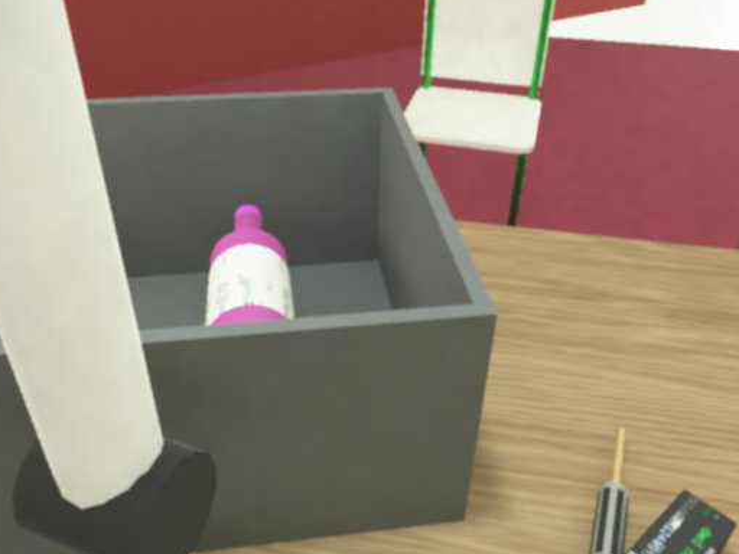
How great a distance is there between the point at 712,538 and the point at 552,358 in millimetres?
258

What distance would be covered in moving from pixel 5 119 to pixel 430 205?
0.374 meters

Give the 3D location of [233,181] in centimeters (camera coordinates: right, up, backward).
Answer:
(-15.4, 10.8, -79.5)

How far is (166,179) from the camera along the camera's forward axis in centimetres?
78.3

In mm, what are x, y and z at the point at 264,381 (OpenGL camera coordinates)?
(-68, -68, -455)

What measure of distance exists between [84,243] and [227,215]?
1.826 feet

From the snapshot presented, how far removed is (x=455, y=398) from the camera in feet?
1.610

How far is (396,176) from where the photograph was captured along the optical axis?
0.714 m

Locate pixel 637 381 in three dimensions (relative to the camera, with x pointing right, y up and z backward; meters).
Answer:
(0.275, -0.108, -0.718)

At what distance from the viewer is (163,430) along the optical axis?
0.467 m

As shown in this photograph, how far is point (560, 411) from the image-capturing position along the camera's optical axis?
2.235ft

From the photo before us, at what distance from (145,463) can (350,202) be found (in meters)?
0.530

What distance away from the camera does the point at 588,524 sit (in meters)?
0.577

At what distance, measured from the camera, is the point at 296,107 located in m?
0.757

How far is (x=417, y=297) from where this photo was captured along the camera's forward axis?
2.118ft

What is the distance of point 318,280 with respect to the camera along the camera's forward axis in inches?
33.44
